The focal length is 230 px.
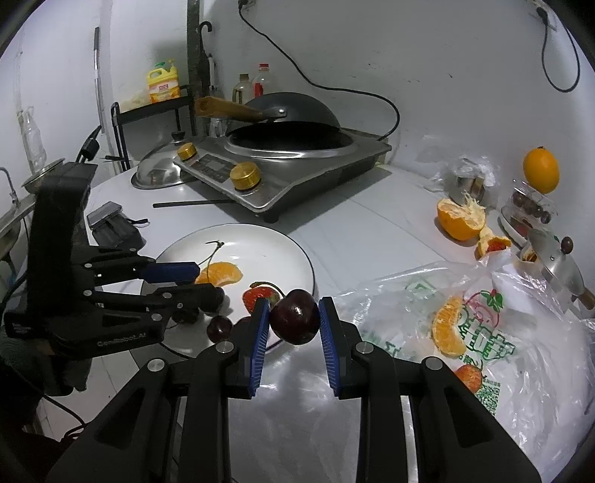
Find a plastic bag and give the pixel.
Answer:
(466,335)

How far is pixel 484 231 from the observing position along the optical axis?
0.322 m

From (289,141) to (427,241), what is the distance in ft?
0.973

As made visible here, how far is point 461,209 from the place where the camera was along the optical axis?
12.83 inches

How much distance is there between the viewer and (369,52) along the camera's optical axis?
454 millimetres

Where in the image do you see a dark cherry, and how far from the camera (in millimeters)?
(295, 322), 106 millimeters

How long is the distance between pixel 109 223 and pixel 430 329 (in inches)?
19.38

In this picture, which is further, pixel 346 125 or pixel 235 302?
pixel 346 125

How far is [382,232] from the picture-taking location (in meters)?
0.345

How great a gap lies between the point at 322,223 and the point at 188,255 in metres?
0.203

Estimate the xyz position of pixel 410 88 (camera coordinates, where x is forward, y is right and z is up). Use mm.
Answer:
(452, 295, 396)

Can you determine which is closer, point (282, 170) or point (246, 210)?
point (282, 170)

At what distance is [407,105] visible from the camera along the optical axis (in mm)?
483

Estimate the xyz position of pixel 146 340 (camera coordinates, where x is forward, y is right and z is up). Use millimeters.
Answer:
(108, -90, -60)

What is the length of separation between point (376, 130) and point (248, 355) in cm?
66.0

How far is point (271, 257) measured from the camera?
0.274m

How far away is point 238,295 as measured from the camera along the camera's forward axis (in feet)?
0.777

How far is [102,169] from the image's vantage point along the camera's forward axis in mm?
939

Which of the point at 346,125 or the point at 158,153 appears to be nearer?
the point at 158,153
